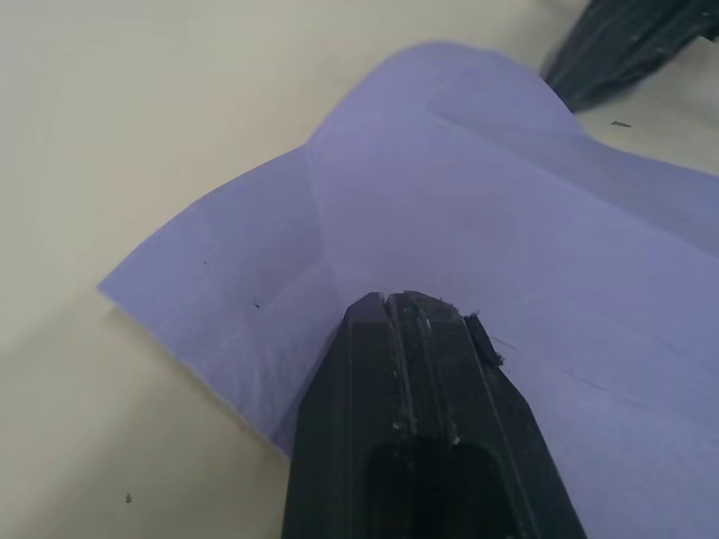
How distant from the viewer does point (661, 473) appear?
83mm

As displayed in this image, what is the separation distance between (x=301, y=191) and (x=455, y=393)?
0.209 feet

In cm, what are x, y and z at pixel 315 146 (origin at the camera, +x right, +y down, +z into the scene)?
(-1.2, -3.2, 11.6)

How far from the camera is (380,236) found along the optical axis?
10.6 cm

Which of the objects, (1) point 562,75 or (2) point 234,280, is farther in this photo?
(1) point 562,75

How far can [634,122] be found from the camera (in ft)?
0.484

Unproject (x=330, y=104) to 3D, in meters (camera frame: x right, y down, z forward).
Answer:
(-0.008, -0.046, 0.124)

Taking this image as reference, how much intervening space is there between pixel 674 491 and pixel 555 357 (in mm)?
31

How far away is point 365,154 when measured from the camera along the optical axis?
117 millimetres

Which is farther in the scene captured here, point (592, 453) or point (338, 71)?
point (338, 71)

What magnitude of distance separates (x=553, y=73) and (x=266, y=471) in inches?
5.44

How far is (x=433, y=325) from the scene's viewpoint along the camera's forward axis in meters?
0.073

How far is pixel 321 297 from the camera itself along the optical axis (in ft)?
0.303

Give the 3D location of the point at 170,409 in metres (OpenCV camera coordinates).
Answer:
(-0.034, 0.025, 0.078)

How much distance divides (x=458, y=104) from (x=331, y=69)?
0.135 ft

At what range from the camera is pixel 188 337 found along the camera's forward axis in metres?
0.081

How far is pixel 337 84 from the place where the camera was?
132mm

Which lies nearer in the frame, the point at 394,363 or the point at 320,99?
the point at 394,363

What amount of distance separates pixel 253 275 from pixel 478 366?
0.048 m

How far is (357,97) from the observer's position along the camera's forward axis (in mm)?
129

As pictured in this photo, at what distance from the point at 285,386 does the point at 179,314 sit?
0.024 meters
